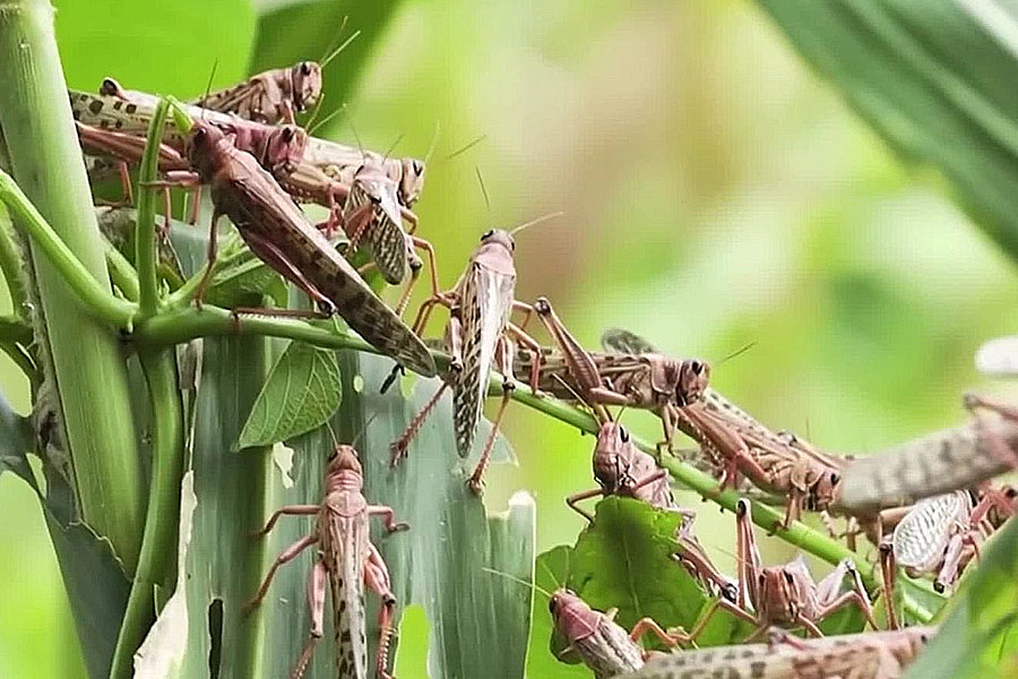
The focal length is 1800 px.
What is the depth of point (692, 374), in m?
0.566
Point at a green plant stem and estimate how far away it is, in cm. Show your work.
Pixel: (525, 396)
Edges: (140, 323), (926, 611)
Apparent size = sqrt((926 - 140)^2 + (611 - 323)^2) = 837 px
Physical size: about 21.6 cm
Depth = focal length * physical size / apparent size = 1800 * 21.6 / 837 = 46.5 cm
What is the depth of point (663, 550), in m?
0.479
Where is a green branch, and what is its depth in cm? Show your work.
Pixel: (148, 212)
Edges: (144, 314), (162, 99)
Apparent size = sqrt((162 - 144)^2 + (314 - 99)^2) = 216 px
Physical size: about 5.1 cm
Depth = focal length * physical size / apparent size = 1800 * 5.1 / 216 = 42.5 cm
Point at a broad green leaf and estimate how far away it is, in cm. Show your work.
Pixel: (644, 572)
Edges: (589, 526), (732, 642)
Apparent size = sqrt((732 - 589)^2 + (642 - 526)^2) = 184 px
Physical size: about 5.0 cm
Depth = focal length * physical size / apparent size = 1800 * 5.0 / 184 = 48.9 cm
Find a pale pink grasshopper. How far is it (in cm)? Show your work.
Pixel: (475, 344)
Edges: (468, 484), (498, 231)
Apparent size = sqrt((498 - 468)^2 + (484 - 231)^2) = 255 px
Physical size: about 7.1 cm
Depth = focal length * physical size / apparent size = 1800 * 7.1 / 255 = 50.1 cm
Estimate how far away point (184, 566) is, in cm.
44.2
